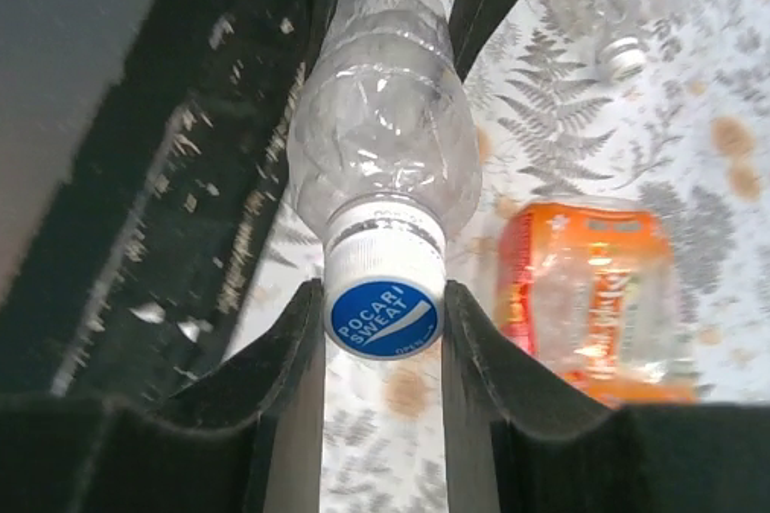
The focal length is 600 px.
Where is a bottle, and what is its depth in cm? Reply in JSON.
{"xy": [385, 172], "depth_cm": 16.2}
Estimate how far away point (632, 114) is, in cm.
49.5
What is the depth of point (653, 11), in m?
0.539
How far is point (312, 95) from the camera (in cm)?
18.8
